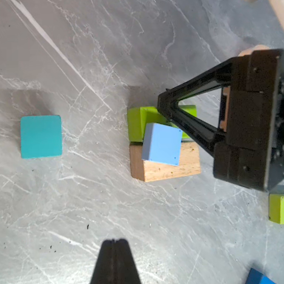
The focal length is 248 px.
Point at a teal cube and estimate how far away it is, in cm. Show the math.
Pixel: (40, 136)
Edges: (20, 137), (62, 136)
Apparent span = √((62 - 20)² + (137 - 136)²) = 42 px
Actual span ≈ 3.0 cm
Distance from the camera = focal length × actual span / apparent span = 248 × 3.0 / 42 = 17.7 cm
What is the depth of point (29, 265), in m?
0.205
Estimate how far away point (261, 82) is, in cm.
12.1
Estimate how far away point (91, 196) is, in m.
0.227
